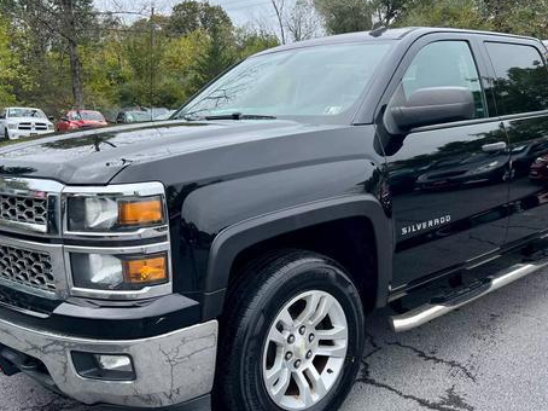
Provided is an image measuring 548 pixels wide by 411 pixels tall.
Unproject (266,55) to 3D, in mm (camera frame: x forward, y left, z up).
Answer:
(4098, 55, 1069)

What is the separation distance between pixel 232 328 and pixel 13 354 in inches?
37.0

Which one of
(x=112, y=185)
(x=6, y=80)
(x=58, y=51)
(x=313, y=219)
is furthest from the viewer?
(x=58, y=51)

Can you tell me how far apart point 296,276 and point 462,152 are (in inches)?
54.6

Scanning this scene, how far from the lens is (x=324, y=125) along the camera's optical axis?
2.89 metres

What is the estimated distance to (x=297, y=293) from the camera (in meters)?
2.54

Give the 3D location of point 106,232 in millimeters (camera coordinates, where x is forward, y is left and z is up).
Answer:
(2119, 606, -99)

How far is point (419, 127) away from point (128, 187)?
161cm

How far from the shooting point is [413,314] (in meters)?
3.08

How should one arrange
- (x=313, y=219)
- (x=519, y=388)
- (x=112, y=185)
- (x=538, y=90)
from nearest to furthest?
(x=112, y=185)
(x=313, y=219)
(x=519, y=388)
(x=538, y=90)

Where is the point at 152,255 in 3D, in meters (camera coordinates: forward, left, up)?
(2.15, 0.45, -0.18)

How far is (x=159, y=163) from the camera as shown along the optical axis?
2200 millimetres

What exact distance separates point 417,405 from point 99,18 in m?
26.6

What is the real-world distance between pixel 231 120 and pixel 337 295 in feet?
3.93

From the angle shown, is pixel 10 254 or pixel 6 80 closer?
pixel 10 254

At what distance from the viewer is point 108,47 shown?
38.9 metres

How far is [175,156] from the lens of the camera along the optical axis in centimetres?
226

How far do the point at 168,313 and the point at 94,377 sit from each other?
15.4 inches

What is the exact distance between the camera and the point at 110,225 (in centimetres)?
212

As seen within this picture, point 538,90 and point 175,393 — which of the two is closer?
point 175,393

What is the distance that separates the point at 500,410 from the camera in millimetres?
2829

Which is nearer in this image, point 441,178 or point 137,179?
point 137,179

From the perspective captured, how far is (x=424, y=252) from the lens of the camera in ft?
10.3
